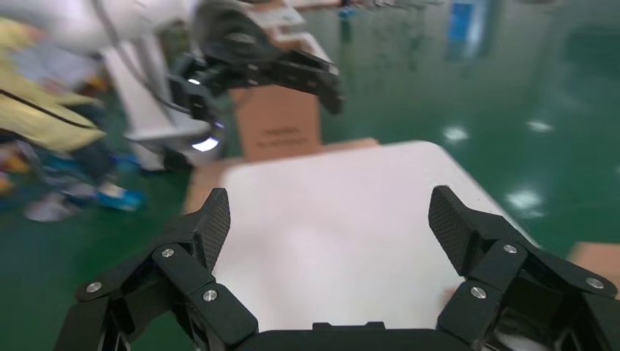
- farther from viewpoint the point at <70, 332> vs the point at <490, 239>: The point at <490, 239>
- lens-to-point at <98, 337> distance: 7.4 centimeters
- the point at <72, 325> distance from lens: 7.5 centimeters
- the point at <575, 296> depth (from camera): 8.5 centimeters
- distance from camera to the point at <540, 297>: 9.3 centimeters
